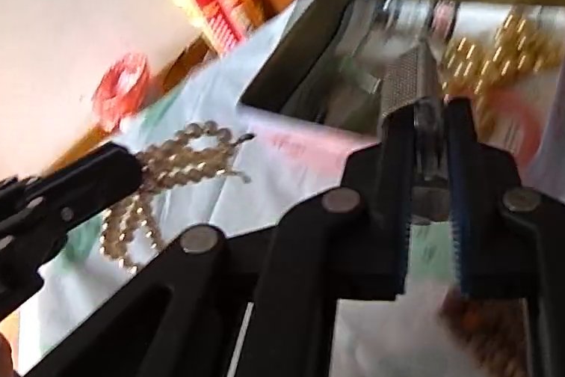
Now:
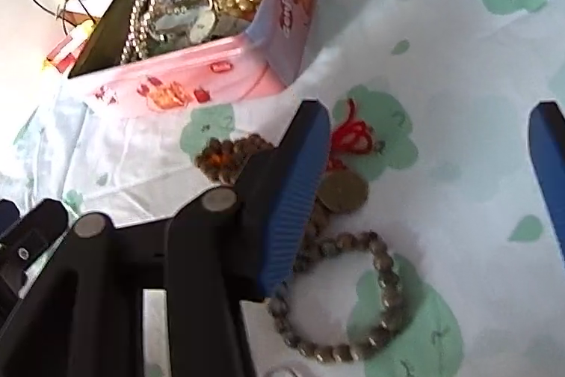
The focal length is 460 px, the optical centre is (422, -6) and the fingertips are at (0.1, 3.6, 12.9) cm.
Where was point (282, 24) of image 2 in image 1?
[556, 137]
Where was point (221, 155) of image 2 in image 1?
[471, 312]
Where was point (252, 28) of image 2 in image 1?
[525, 136]
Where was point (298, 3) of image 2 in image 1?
out of view
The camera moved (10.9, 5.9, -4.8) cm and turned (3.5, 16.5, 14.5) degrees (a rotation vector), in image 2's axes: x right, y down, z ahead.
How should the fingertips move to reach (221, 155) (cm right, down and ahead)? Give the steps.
Match in image 1: (471, 312)
Lens distortion: too large to triangulate
Depth ≈ 20.1 cm
Right of the camera ≈ -9.9 cm
Down from the camera ≈ 7.9 cm
From the fingertips = (right, down, depth) − fingertips = (-9.9, 7.9, 20.1) − (0.1, 3.6, 12.9) = (-10.0, 4.3, 7.2) cm
Between the fingers? no
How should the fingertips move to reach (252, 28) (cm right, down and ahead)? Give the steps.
Match in image 1: (525, 136)
Lens distortion: too large to triangulate
Depth ≈ 24.7 cm
Right of the camera ≈ -9.6 cm
Down from the camera ≈ 2.0 cm
From the fingertips = (right, down, depth) − fingertips = (-9.6, 2.0, 24.7) − (0.1, 3.6, 12.9) = (-9.7, -1.6, 11.8) cm
Between the fingers? no
